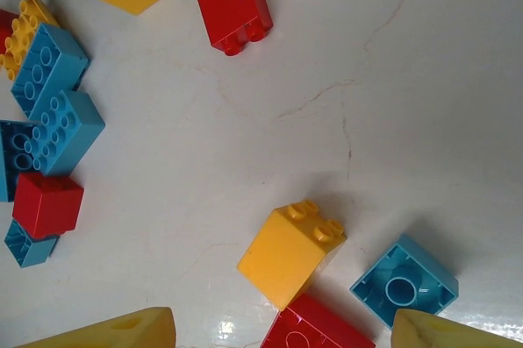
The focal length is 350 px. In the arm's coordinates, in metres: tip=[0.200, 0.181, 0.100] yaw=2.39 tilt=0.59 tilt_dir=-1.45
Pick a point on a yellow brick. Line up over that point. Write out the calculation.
Yellow brick: pixel (295, 239)
Where the gripper would land: (364, 253)
Gap right in the picture: about -0.024 m
Gap up in the picture: about 0.011 m
Picture right, in the arm's axes = (cos(yaw), sin(yaw)) = (cos(2.39), sin(2.39)) = (-0.731, 0.683)
Picture up, in the arm's axes = (-sin(yaw), cos(yaw)) = (-0.683, -0.731)
Move = gap right * picture right + gap up * picture up = -0.024 * (-0.731, 0.683) + 0.011 * (-0.683, -0.731) = (0.010, -0.024) m
Target = tip + move = (0.200, 0.181) + (0.010, -0.024) = (0.210, 0.157) m
Distance to move = sqrt(0.010^2 + (-0.024)^2) = 0.026 m
Already lined up (within 0.02 m)? 0.026 >= 0.02, so no
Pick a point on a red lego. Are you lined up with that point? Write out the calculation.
Red lego: pixel (312, 343)
Where the gripper would land: (364, 253)
Gap right in the picture: about -0.018 m
Gap up in the picture: about -0.043 m
Picture right, in the arm's axes = (cos(yaw), sin(yaw)) = (cos(2.39), sin(2.39)) = (-0.731, 0.683)
Picture up, in the arm's axes = (-sin(yaw), cos(yaw)) = (-0.683, -0.731)
Move = gap right * picture right + gap up * picture up = -0.018 * (-0.731, 0.683) + (-0.043) * (-0.683, -0.731) = (0.043, 0.019) m
Target = tip + move = (0.200, 0.181) + (0.043, 0.019) = (0.243, 0.200) m
Distance to move = sqrt(0.043^2 + 0.019^2) = 0.047 m
Lined up (within 0.02 m)? 0.047 >= 0.02, so no
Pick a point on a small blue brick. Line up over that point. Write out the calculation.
Small blue brick: pixel (30, 251)
Where the gripper would land: (364, 253)
Gap right in the picture: about -0.263 m
Gap up in the picture: about -0.024 m
Picture right, in the arm's axes = (cos(yaw), sin(yaw)) = (cos(2.39), sin(2.39)) = (-0.731, 0.683)
Picture up, in the arm's axes = (-sin(yaw), cos(yaw)) = (-0.683, -0.731)
Move = gap right * picture right + gap up * picture up = -0.263 * (-0.731, 0.683) + (-0.024) * (-0.683, -0.731) = (0.209, -0.162) m
Target = tip + move = (0.200, 0.181) + (0.209, -0.162) = (0.409, 0.019) m
Distance to move = sqrt(0.209^2 + (-0.162)^2) = 0.264 m
Already lined up (within 0.02 m)? 0.264 >= 0.02, so no
